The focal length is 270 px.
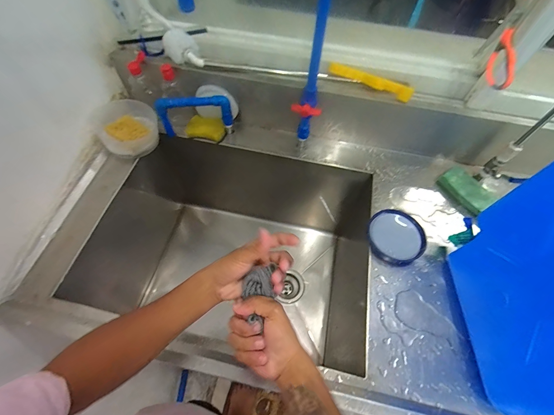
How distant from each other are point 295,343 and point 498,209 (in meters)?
0.398

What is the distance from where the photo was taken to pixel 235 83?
0.667 metres

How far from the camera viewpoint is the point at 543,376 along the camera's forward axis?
0.382m

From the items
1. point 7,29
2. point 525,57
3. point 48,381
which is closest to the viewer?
point 48,381

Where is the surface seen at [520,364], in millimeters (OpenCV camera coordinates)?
(361, 234, 415)

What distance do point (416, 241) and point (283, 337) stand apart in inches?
15.28

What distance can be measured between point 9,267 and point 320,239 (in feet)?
2.785

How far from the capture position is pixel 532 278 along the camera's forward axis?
15.05 inches

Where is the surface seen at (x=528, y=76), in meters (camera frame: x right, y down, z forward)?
(0.642, -0.337, 0.711)

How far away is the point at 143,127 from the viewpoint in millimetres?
696

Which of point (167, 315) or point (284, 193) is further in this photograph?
point (284, 193)

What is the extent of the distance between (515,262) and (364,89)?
1.562ft

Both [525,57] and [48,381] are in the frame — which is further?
[525,57]

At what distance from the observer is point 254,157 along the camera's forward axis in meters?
1.059

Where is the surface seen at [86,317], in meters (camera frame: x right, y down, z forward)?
(-0.354, 0.206, 0.505)

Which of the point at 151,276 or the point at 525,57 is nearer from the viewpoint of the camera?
the point at 525,57

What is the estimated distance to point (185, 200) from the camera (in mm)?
1074

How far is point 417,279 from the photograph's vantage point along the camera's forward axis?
0.575 m

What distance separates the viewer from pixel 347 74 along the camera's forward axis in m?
0.644

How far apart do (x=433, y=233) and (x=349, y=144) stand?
30.4 cm

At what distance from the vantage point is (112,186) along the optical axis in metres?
0.641

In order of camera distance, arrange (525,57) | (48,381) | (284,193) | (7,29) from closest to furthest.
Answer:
(48,381) < (7,29) < (525,57) < (284,193)

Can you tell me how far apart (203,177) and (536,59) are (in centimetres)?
100.2
